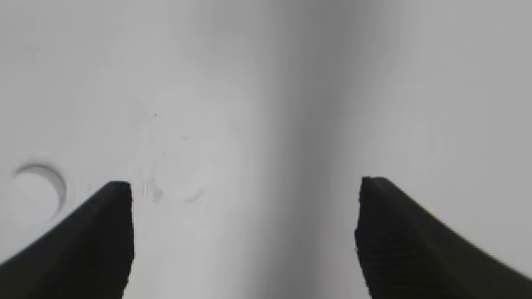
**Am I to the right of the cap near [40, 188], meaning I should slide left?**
Yes

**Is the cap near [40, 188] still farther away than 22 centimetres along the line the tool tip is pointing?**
No

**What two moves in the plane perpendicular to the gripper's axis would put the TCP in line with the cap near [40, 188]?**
Left 14.2 centimetres and down 10.2 centimetres

